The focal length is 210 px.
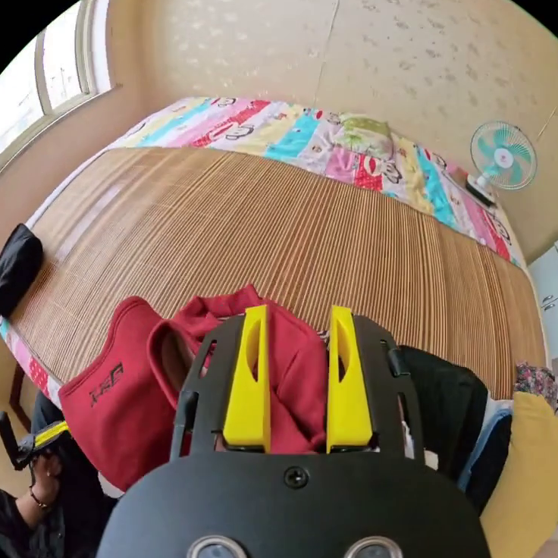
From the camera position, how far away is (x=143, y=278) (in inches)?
17.51

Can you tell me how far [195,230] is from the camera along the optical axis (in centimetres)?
53.2

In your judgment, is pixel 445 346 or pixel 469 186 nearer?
pixel 445 346

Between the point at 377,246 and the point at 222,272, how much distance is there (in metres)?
0.414

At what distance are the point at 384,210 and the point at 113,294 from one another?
0.815 meters

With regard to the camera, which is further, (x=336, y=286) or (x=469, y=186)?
(x=469, y=186)

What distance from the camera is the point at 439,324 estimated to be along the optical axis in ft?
1.386

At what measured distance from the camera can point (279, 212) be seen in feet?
1.952

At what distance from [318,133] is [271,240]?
0.859 metres

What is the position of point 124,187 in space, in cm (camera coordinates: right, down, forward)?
(-57.5, -35.9, 64.8)

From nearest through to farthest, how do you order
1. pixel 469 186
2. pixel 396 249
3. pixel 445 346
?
1. pixel 445 346
2. pixel 396 249
3. pixel 469 186

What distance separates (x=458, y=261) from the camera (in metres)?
0.556

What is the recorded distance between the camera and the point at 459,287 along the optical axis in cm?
49.5

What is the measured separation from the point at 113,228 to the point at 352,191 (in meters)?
0.786

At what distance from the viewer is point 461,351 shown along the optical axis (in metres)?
0.385

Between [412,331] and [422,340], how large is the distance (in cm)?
3.4

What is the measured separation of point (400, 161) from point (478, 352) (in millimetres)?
990

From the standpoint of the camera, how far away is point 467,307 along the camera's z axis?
0.459 meters

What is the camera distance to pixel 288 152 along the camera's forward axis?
0.816 meters

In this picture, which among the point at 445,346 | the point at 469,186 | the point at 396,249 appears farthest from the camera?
the point at 469,186

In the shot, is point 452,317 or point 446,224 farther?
point 446,224

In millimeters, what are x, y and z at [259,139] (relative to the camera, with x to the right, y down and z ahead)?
(-97, -639, 866)

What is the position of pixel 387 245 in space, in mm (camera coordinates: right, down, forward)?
(303, -104, 553)
